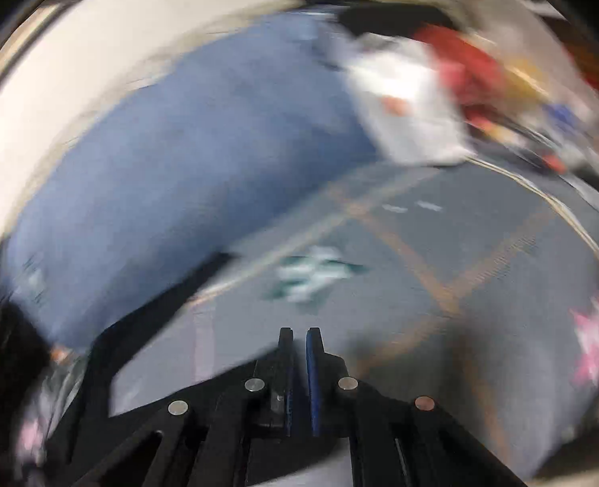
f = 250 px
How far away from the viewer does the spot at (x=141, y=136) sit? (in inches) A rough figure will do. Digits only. 15
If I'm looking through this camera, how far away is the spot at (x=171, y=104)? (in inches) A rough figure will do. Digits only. 15
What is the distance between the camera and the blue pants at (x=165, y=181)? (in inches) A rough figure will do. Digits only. 16
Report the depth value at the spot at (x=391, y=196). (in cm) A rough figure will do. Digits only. 33
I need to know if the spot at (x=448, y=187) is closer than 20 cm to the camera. Nope
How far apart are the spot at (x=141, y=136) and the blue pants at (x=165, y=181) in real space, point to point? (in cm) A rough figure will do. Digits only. 12
